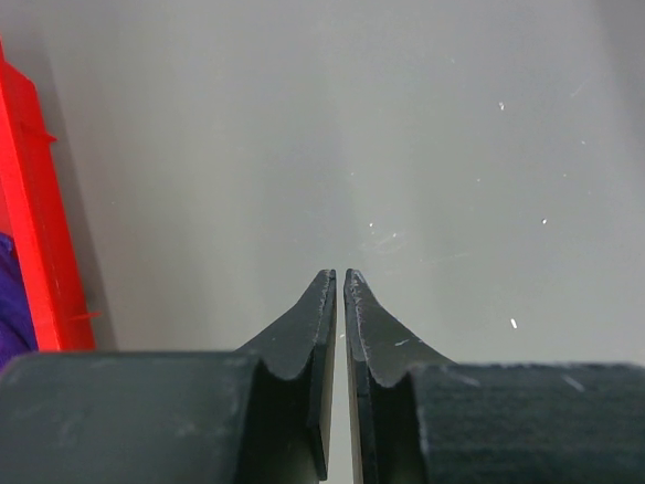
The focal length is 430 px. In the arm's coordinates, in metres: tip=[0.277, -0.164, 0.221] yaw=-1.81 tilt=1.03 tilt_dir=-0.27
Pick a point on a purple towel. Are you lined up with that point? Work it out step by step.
Purple towel: at (6, 329)
Going straight down, the gripper lands at: (327, 288)
Error right in the picture ~ -0.222 m
Error up in the picture ~ -0.030 m
Picture right, in the arm's axes = (cos(yaw), sin(yaw)) = (cos(-1.81), sin(-1.81)) = (-0.237, -0.972)
Picture up, in the arm's axes = (-sin(yaw), cos(yaw)) = (0.972, -0.237)
Move = error right * picture right + error up * picture up = -0.222 * (-0.237, -0.972) + (-0.030) * (0.972, -0.237) = (0.023, 0.223) m
Goal = tip + move = (0.277, -0.164) + (0.023, 0.223) = (0.300, 0.059) m
Distance to move = sqrt(0.023**2 + 0.223**2) = 0.224 m
Lined up (within 0.02 m)? 0.224 >= 0.02, so no
